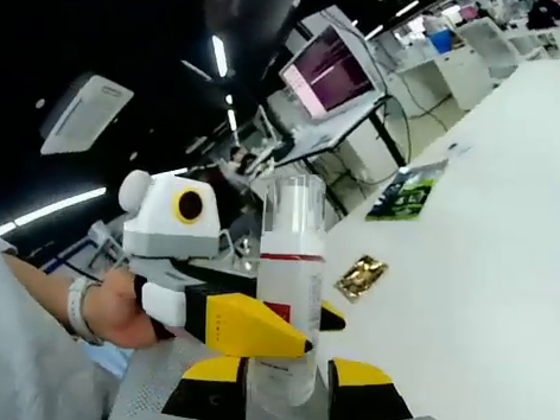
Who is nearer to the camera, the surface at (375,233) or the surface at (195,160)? The surface at (375,233), by the look of it.
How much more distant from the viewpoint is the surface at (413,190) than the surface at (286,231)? Around 10.4 inches, I think.
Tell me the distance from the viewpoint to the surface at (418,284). Somewhere near 9.0 inches.
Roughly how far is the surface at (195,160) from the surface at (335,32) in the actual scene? Around 204.0 inches, point to point.
